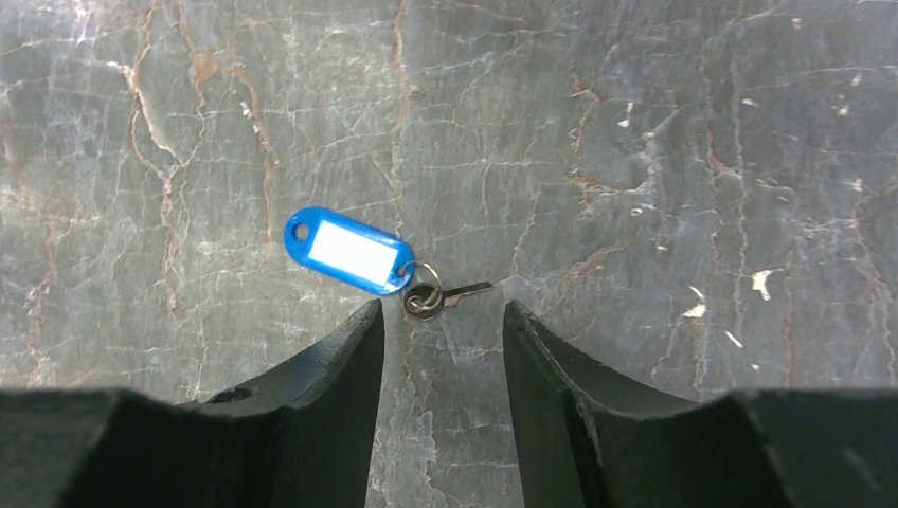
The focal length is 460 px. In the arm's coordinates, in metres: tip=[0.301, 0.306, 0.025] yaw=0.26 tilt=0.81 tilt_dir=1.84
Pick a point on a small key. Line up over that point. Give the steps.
Small key: at (421, 290)
Spot straight below the gripper: (442, 297)
Gap right in the image: about -0.007 m
Gap up in the image: about 0.003 m
Image right, in the arm's axes = (cos(yaw), sin(yaw)) = (cos(0.26), sin(0.26)) = (0.966, 0.257)
Image up, in the arm's axes = (-sin(yaw), cos(yaw)) = (-0.257, 0.966)
Move = gap right * image right + gap up * image up = -0.007 * (0.966, 0.257) + 0.003 * (-0.257, 0.966) = (-0.008, 0.001) m
Target = tip + move = (0.301, 0.306) + (-0.008, 0.001) = (0.293, 0.307) m
Distance to move = sqrt((-0.008)^2 + 0.001^2) = 0.008 m
Lined up already (within 0.02 m)? 0.008 < 0.02, so yes
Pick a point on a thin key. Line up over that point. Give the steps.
Thin key: at (453, 295)
Spot straight below the gripper: (442, 297)
Gap right in the image: about 0.004 m
Gap up in the image: about 0.001 m
Image right, in the arm's axes = (cos(yaw), sin(yaw)) = (cos(0.26), sin(0.26)) = (0.966, 0.257)
Image up, in the arm's axes = (-sin(yaw), cos(yaw)) = (-0.257, 0.966)
Move = gap right * image right + gap up * image up = 0.004 * (0.966, 0.257) + 0.001 * (-0.257, 0.966) = (0.004, 0.002) m
Target = tip + move = (0.301, 0.306) + (0.004, 0.002) = (0.305, 0.308) m
Distance to move = sqrt(0.004^2 + 0.002^2) = 0.004 m
Lined up already (within 0.02 m)? 0.004 < 0.02, so yes
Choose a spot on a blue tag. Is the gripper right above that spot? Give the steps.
Blue tag: at (331, 243)
Spot straight below the gripper: (442, 297)
Gap right in the image: about -0.039 m
Gap up in the image: about 0.020 m
Image right, in the arm's axes = (cos(yaw), sin(yaw)) = (cos(0.26), sin(0.26)) = (0.966, 0.257)
Image up, in the arm's axes = (-sin(yaw), cos(yaw)) = (-0.257, 0.966)
Move = gap right * image right + gap up * image up = -0.039 * (0.966, 0.257) + 0.020 * (-0.257, 0.966) = (-0.043, 0.009) m
Target = tip + move = (0.301, 0.306) + (-0.043, 0.009) = (0.258, 0.315) m
Distance to move = sqrt((-0.043)^2 + 0.009^2) = 0.044 m
Lined up (within 0.02 m)? 0.044 >= 0.02, so no
